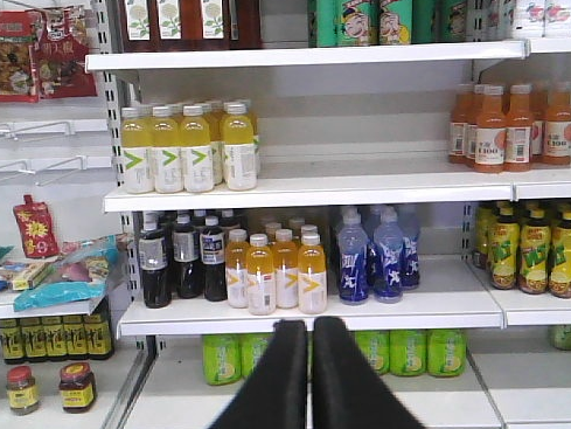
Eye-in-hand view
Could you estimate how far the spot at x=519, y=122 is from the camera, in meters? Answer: Estimated at 1.31 m.
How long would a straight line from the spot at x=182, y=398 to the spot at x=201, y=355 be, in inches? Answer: It's about 7 in.
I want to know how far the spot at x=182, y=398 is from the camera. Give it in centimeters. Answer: Its depth is about 150 cm.
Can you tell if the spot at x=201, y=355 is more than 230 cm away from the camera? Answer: No.
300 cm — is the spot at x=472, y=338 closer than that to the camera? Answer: Yes.
